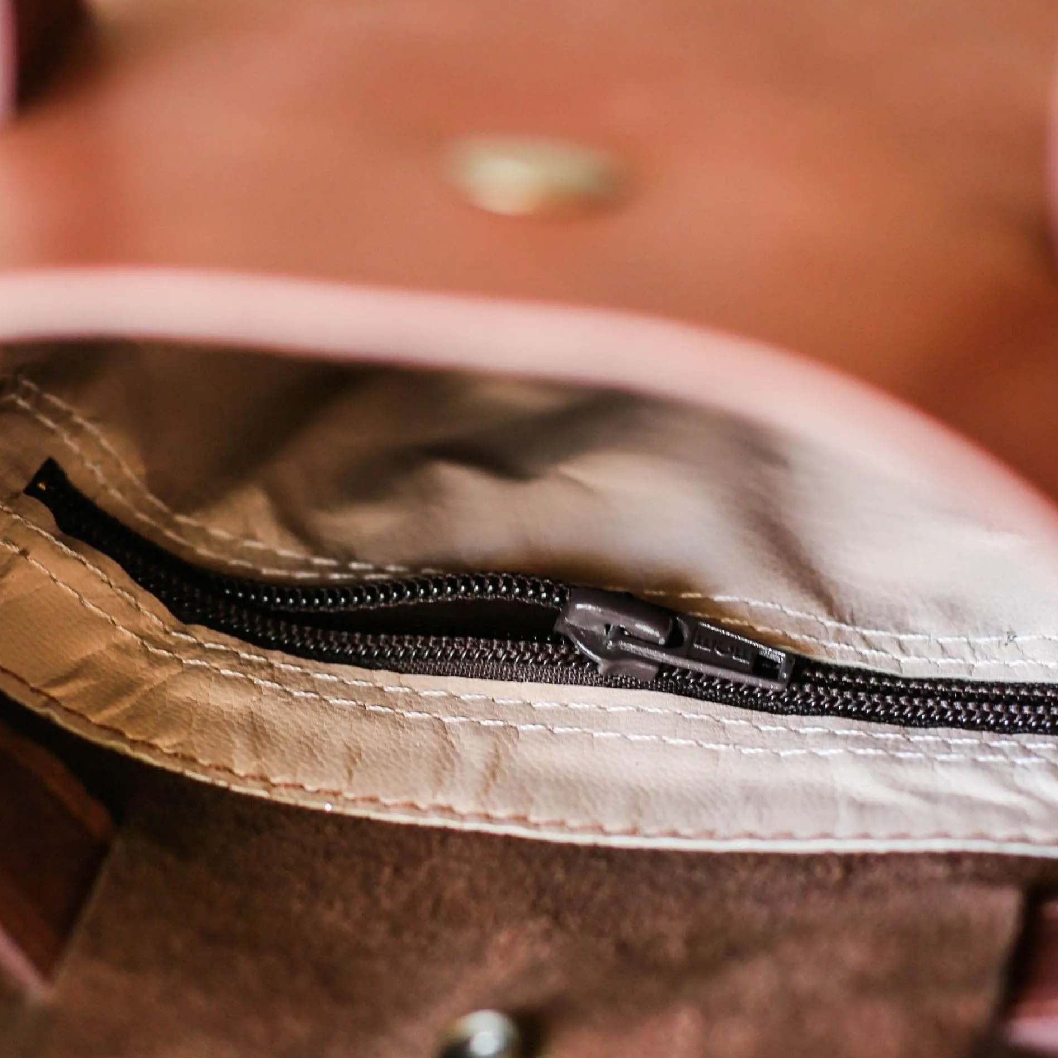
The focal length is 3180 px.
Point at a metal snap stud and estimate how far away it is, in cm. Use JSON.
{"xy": [533, 175], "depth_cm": 30.7}
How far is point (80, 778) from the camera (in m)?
0.396
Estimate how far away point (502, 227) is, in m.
0.305
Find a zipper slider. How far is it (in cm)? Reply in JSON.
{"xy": [662, 642], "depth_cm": 40.5}
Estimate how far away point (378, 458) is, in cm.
43.9
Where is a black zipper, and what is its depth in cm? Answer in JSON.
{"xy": [555, 640], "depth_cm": 41.1}
